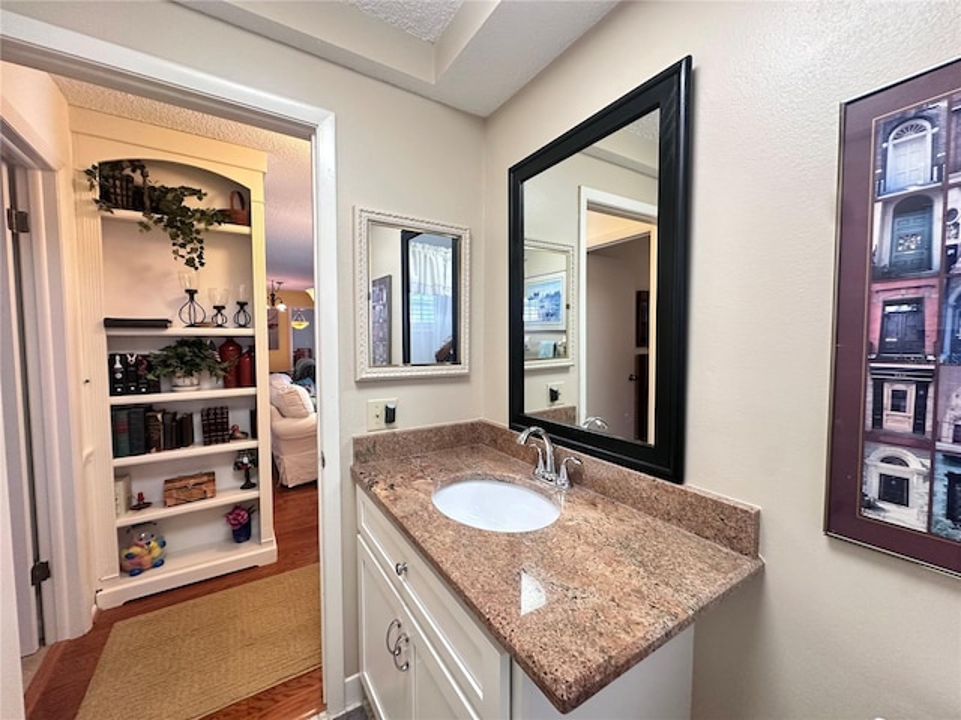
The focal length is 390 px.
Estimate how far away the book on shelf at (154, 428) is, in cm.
206.4
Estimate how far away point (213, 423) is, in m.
2.230
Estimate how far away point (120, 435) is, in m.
1.983
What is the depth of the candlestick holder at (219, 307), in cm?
220.7
